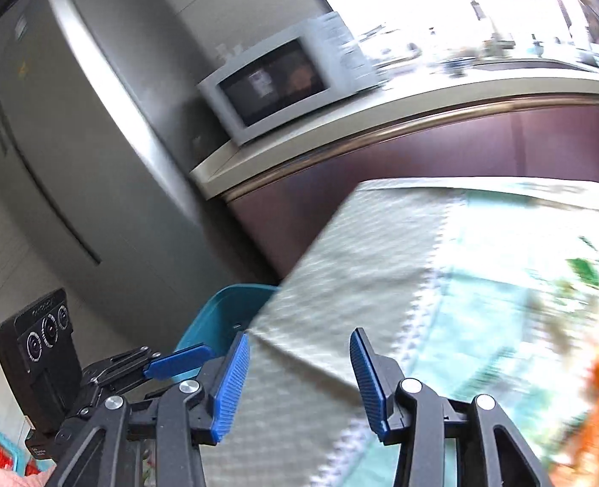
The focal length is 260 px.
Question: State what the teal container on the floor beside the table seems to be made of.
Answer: It seems to be made of plastic.

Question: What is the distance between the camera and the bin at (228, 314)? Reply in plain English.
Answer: It's roughly 0.458 m from the lens.

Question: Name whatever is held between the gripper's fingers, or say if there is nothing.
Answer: Nothing; the gripper is empty.

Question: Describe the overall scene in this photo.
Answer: This is a tilted view of a kitchen, with a large grey refrigerator on the left and a microwave on a counter that has dark reddish cabinet fronts below it. A table covered with a grey and pale teal cloth fills much of the foreground, with blurry green and orange items at its right side. Black gripper fingers with blue pads reach in from the bottom, next to a black device with several round lenses.

